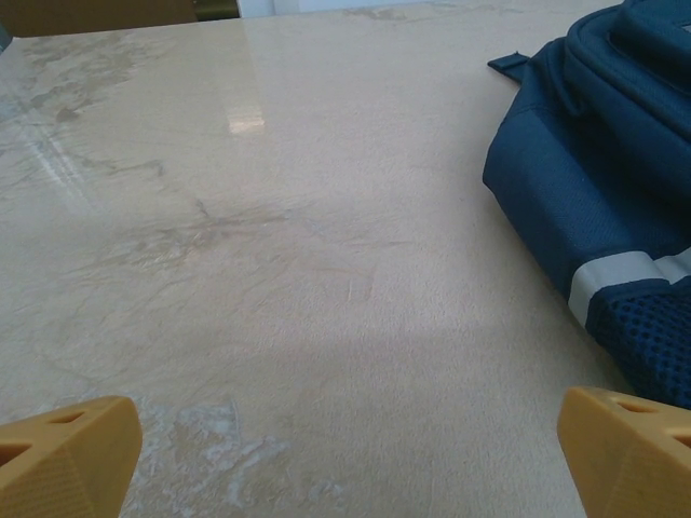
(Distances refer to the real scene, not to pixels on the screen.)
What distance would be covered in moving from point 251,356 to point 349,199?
98 mm

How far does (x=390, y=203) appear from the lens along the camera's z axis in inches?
8.67

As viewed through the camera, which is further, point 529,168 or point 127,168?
point 127,168

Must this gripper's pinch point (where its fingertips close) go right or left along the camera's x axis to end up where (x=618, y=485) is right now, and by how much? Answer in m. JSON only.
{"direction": "right", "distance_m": 0.050}

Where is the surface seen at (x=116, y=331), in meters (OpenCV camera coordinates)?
(-0.098, 0.033, 0.181)

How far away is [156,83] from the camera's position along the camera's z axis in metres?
0.309

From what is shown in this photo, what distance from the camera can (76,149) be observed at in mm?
265

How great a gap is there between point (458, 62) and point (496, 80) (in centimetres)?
3.4

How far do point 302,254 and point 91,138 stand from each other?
0.177 m

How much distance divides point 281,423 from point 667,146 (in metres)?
0.170

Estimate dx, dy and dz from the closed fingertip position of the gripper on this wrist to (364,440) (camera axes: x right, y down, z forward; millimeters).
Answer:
(7, 31, 55)

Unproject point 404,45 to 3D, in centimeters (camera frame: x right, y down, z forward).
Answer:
(4.9, -16.3, 32.4)

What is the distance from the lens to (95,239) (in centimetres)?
21.6

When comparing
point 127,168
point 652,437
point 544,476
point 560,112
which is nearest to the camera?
point 652,437

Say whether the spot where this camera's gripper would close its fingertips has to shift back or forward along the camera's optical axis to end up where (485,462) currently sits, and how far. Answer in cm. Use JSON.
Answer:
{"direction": "forward", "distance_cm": 4.9}

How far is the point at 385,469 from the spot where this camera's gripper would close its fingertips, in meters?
0.064

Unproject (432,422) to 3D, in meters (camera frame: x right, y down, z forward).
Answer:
(0.033, 0.060, 0.151)

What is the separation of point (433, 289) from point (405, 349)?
3.2cm

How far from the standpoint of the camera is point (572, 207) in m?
0.154

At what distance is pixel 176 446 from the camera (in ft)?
0.495

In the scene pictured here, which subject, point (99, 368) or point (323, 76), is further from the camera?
point (323, 76)

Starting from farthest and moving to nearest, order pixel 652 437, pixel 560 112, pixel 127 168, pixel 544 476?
pixel 127 168, pixel 560 112, pixel 544 476, pixel 652 437

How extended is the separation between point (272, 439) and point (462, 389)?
0.238 ft

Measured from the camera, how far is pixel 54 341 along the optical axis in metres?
0.180

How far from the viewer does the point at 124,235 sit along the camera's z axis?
216mm

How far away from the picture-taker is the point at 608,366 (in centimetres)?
16.0

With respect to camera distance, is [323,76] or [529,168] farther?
[323,76]
